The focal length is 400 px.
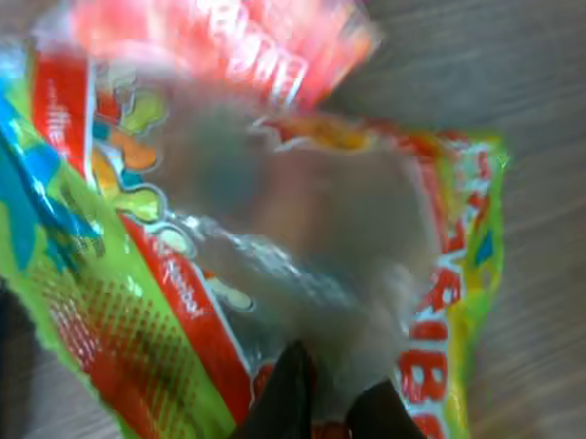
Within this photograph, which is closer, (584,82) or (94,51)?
(94,51)

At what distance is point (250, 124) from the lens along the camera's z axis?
0.426ft

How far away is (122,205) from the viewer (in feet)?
0.407

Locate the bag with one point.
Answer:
(245,209)

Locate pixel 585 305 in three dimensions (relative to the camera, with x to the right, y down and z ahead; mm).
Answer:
(156, 46, 196)

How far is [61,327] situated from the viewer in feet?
0.432

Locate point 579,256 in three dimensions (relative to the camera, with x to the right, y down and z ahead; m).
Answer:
(0.144, 0.019, 0.185)

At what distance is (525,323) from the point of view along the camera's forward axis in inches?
7.45

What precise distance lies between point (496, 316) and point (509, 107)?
98 millimetres

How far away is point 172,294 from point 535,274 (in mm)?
164

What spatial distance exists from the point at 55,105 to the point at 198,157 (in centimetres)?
4.0

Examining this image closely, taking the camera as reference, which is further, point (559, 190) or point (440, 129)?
point (559, 190)

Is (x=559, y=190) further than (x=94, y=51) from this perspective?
Yes

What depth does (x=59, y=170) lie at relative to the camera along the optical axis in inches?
4.69

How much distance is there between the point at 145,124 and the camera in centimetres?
12.2

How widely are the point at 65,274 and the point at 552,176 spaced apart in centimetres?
19.3

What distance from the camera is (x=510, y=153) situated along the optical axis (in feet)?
0.520

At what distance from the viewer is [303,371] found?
0.082 m
